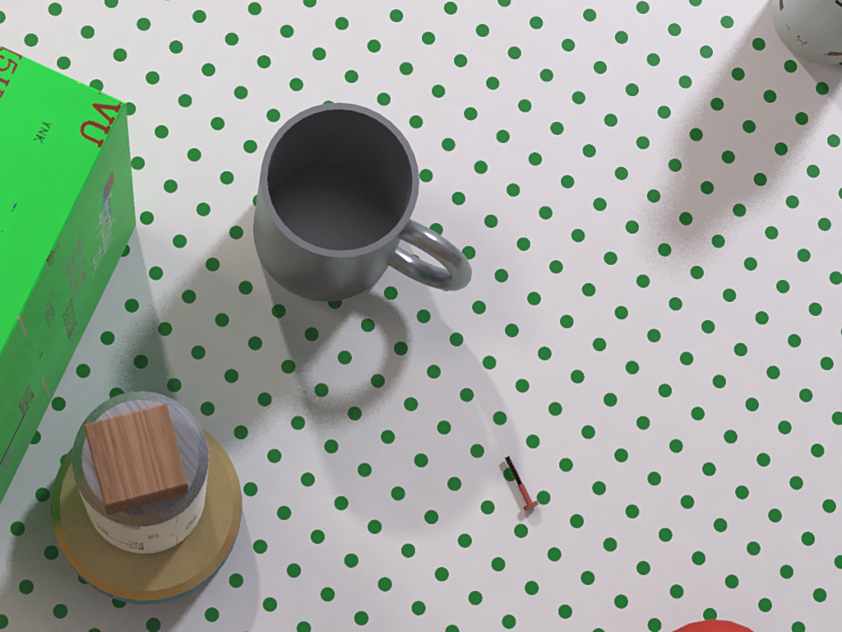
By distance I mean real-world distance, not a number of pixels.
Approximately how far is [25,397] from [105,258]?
3.33 inches

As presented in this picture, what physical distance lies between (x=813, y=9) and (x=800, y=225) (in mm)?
107

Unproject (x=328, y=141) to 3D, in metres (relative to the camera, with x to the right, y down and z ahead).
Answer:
(-0.042, -0.080, 1.037)

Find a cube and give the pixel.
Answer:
(136, 459)

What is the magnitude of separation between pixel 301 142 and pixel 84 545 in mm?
205

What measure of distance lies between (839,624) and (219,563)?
11.61 inches

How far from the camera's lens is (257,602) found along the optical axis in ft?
3.412

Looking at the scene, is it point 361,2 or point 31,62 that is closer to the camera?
point 31,62

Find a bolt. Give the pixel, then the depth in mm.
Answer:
[520, 485], 1058 mm

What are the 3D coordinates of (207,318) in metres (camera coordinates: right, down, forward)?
(-0.100, 0.001, 1.062)

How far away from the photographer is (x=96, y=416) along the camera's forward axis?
88.0cm

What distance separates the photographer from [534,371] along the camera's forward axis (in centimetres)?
107.4

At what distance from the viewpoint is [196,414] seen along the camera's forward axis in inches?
41.46

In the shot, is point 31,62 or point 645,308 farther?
point 645,308

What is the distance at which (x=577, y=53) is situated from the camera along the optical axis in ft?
3.627

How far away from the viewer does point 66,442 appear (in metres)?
1.044

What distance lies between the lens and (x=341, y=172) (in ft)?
3.536

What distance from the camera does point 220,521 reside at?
1010mm

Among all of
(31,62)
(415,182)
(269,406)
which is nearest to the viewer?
(31,62)
